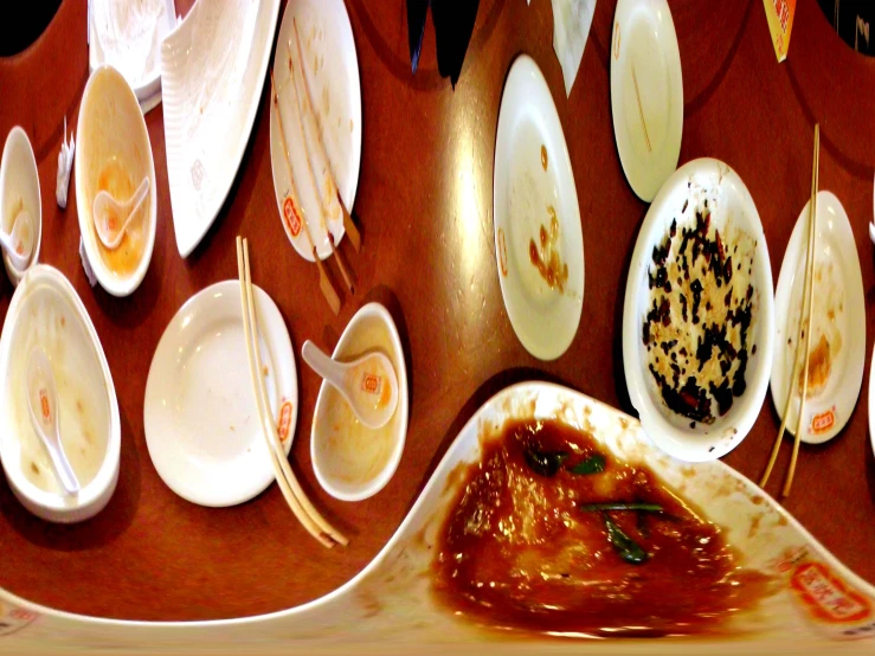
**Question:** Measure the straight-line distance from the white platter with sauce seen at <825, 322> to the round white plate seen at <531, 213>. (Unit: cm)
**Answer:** 18.0

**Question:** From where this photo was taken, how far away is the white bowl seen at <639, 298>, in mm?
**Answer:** 696

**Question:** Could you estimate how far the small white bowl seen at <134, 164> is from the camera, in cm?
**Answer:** 65.6

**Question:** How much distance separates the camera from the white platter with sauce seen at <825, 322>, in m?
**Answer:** 0.687

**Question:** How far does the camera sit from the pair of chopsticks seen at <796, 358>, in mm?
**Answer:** 679

